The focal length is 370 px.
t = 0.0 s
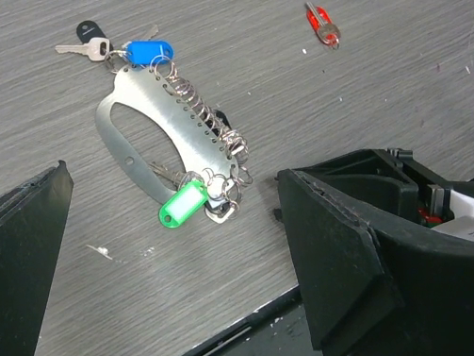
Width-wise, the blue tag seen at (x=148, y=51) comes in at 2.3 centimetres.
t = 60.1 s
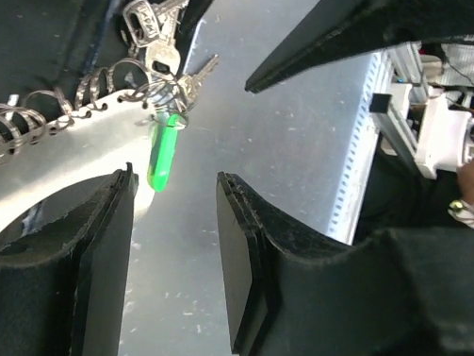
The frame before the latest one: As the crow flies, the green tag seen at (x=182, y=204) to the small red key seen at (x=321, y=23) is 24.6 centimetres.
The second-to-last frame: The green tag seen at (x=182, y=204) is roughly 2.2 centimetres across.
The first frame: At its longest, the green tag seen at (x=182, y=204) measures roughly 4.7 centimetres.
